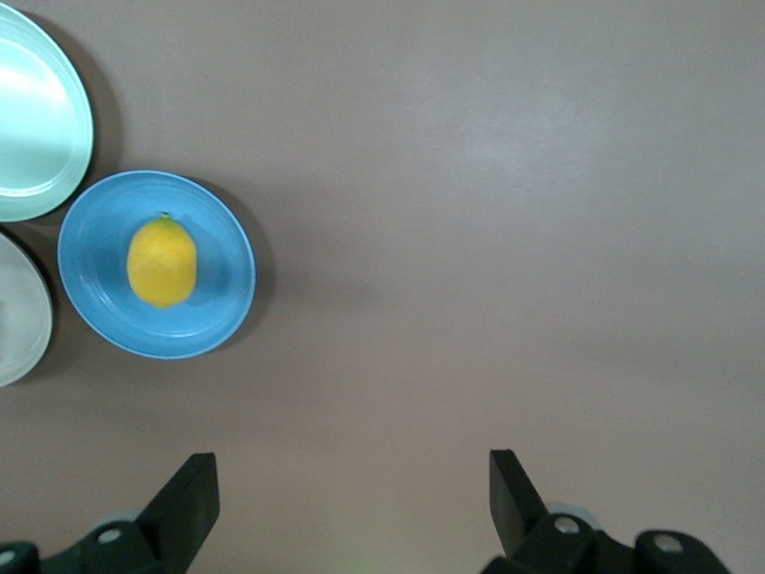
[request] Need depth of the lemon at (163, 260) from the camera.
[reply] Around 43.0 centimetres.
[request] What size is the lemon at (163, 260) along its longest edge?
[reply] Around 9.1 centimetres.
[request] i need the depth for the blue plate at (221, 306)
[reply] Around 49.3 centimetres.
